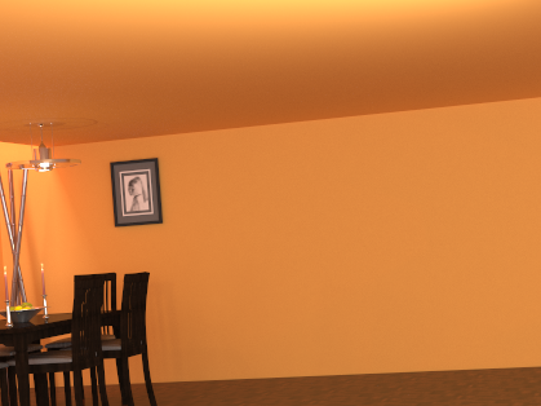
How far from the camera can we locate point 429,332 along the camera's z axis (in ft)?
24.4

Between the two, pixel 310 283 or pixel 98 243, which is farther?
pixel 98 243

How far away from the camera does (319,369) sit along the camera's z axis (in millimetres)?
7674

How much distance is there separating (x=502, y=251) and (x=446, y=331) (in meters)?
0.64

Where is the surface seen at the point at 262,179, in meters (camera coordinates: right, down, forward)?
(-0.05, -0.16, 7.81)

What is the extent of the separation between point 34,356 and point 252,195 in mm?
2255

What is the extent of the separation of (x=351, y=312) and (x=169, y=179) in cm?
158

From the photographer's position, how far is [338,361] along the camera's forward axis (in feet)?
25.0

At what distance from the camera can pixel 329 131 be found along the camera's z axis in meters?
7.67

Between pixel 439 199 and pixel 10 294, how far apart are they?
303 centimetres

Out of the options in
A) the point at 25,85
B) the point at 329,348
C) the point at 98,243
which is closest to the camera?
the point at 25,85

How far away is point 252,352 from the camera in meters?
7.82

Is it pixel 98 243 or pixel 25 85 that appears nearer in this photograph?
pixel 25 85

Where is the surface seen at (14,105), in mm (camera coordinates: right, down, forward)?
(-1307, -497, 5995)

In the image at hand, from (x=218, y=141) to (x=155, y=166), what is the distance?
49cm

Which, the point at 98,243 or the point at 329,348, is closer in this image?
the point at 329,348

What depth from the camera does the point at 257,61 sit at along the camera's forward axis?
16.7 feet

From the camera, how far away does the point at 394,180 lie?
24.7 ft

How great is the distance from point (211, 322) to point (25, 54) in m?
3.68

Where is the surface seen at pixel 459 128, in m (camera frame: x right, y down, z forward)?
(1.22, -0.48, 7.40)

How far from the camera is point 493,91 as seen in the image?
6738mm

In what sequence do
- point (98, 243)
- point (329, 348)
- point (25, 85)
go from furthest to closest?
1. point (98, 243)
2. point (329, 348)
3. point (25, 85)

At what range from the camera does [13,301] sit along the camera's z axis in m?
8.04
